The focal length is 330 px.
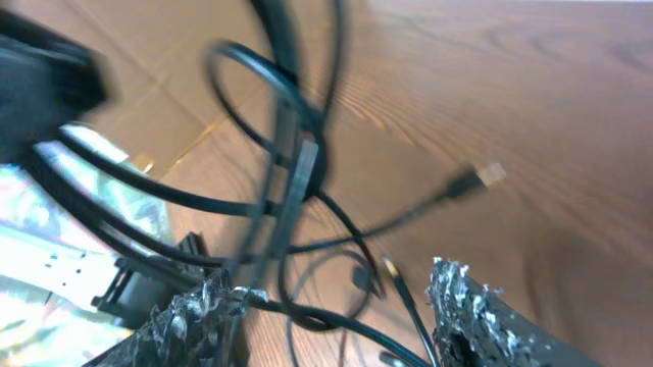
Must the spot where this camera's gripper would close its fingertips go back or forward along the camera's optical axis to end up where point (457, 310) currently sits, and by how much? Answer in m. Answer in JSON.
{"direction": "back", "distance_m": 0.020}

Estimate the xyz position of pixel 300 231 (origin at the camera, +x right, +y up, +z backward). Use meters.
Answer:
(-0.036, -0.079, -0.524)

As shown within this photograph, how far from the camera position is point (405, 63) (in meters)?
0.65

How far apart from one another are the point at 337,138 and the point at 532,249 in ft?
1.21

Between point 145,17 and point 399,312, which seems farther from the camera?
point 145,17

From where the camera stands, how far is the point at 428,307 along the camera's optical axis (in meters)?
0.36

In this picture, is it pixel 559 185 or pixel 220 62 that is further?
pixel 220 62

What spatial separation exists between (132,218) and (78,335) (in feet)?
1.46

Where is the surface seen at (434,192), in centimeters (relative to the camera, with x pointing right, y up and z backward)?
(14.6, -1.4, -43.8)

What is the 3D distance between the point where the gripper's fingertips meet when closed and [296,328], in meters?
0.37

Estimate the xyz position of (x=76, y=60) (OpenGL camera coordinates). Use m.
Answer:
(-0.067, 0.033, -0.089)

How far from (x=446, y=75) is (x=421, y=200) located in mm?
250

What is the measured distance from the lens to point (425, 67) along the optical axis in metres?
0.60

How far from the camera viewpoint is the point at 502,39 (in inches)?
21.36

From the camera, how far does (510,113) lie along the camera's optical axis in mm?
449

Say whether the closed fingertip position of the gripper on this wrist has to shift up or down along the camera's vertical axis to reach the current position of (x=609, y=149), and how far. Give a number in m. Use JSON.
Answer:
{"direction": "up", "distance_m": 0.070}

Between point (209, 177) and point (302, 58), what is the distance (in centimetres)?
41.2

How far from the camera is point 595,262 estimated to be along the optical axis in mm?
303

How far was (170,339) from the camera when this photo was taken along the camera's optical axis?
0.199 feet

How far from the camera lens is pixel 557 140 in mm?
391

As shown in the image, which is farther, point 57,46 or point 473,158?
point 473,158

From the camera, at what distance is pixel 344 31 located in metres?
0.87

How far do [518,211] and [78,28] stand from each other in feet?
3.00

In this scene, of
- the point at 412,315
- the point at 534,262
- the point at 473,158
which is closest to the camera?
the point at 534,262

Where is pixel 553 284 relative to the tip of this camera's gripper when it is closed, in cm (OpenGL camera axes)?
(21.7, -6.2, -21.4)

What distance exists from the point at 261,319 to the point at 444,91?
0.45 meters

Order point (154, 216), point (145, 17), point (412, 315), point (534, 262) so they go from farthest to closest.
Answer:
point (154, 216) > point (145, 17) > point (412, 315) > point (534, 262)
